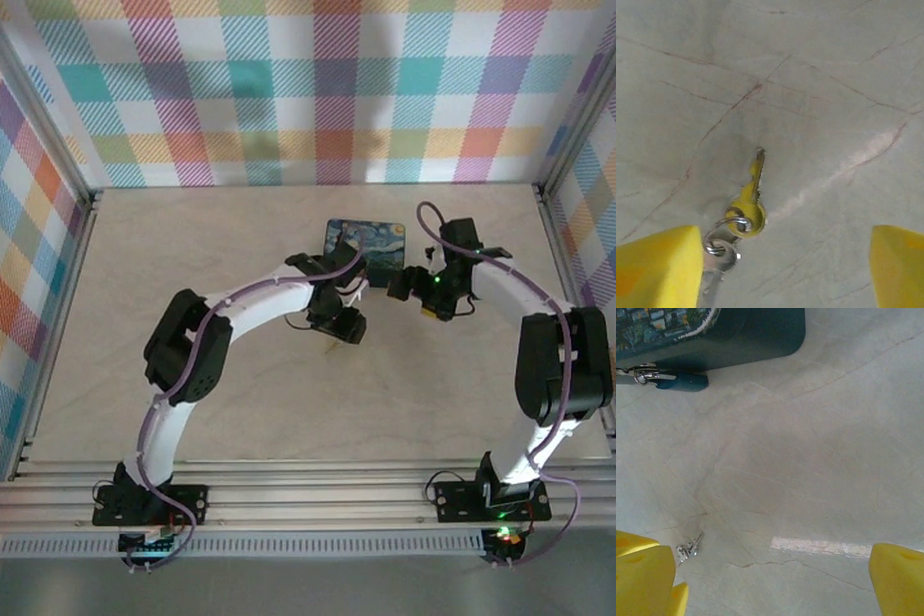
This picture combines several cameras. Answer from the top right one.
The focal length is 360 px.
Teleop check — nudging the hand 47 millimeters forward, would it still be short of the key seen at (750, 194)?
No
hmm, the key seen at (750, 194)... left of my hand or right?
left
